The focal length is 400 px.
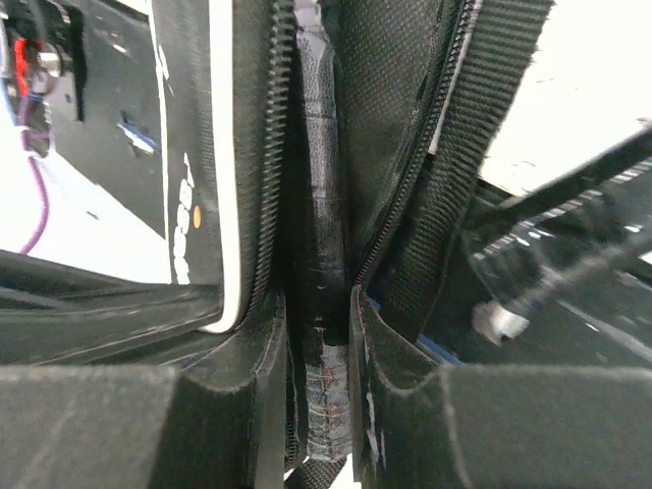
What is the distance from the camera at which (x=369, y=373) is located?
0.278 ft

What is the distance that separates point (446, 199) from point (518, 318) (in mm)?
46

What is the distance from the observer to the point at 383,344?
3.66 inches

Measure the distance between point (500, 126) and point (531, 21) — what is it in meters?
0.03

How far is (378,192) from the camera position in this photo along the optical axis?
146 mm

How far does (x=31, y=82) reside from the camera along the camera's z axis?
0.959 ft

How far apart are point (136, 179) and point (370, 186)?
174mm

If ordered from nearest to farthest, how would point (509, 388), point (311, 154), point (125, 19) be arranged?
1. point (509, 388)
2. point (311, 154)
3. point (125, 19)

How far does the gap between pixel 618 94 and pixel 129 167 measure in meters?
0.25

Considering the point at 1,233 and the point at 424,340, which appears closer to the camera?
the point at 424,340

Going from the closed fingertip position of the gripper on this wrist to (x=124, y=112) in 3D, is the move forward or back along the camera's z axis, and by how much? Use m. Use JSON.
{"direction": "forward", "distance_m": 0.088}

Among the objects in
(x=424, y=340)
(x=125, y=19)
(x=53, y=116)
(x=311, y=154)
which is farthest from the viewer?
(x=53, y=116)

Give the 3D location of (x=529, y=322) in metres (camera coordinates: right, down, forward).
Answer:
(0.067, 0.024, 0.131)

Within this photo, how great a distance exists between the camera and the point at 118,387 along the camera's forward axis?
3.3 centimetres

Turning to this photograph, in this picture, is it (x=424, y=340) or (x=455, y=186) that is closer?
(x=455, y=186)

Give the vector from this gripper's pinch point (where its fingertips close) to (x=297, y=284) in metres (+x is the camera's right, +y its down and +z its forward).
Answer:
(-0.008, -0.007, -0.018)

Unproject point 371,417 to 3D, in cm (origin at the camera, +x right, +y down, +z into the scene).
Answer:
(0.9, 3.4, 8.1)

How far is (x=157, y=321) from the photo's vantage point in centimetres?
9.3

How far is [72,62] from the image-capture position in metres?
0.25

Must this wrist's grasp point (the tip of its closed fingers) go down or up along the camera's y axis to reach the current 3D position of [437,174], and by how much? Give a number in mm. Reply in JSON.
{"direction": "up", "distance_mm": 44}

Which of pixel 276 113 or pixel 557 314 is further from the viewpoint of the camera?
pixel 557 314

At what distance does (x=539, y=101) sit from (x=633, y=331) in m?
0.07

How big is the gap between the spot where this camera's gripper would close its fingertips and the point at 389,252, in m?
0.03

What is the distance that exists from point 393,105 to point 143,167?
0.17 m

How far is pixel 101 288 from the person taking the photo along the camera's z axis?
0.10 metres

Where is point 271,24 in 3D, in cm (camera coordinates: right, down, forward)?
(-1.1, -4.6, 8.2)

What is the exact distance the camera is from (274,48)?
0.276 ft
